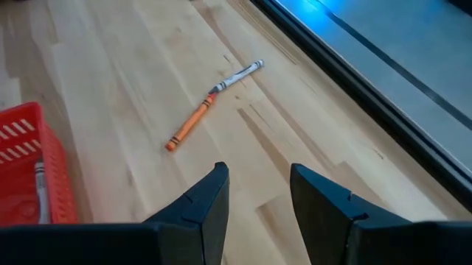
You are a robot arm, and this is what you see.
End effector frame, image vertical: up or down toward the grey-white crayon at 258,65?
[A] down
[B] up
B
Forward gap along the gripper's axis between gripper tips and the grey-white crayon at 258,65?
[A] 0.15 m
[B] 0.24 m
B
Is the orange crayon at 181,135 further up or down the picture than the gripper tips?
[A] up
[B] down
A
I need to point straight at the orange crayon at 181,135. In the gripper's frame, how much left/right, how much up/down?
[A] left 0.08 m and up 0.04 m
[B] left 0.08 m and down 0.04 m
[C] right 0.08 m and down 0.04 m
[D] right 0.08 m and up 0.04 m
B
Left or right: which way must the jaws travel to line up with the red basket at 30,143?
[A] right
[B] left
B
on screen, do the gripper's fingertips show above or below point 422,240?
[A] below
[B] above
B
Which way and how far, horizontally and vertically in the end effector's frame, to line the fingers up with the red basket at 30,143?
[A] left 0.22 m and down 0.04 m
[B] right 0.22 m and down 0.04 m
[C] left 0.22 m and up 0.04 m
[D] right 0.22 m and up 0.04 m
A
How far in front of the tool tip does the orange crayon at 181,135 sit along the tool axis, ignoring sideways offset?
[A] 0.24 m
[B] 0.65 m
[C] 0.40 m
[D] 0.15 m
D
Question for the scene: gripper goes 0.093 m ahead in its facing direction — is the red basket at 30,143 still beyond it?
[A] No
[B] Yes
B
